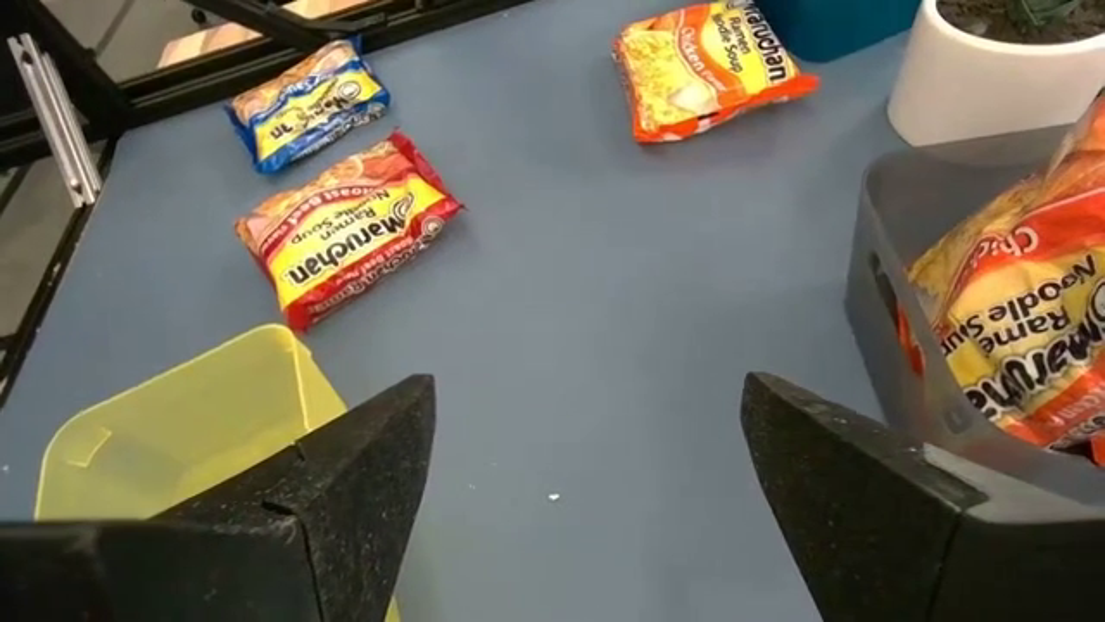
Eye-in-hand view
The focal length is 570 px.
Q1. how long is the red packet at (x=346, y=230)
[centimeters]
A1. Somewhere around 13.0 cm.

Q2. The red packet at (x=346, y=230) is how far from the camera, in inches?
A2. That's 13.9 in.

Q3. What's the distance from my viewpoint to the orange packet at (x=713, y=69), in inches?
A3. Roughly 15.2 in from the viewpoint.

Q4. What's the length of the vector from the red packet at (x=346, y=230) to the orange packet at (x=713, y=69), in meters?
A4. Roughly 0.268 m.

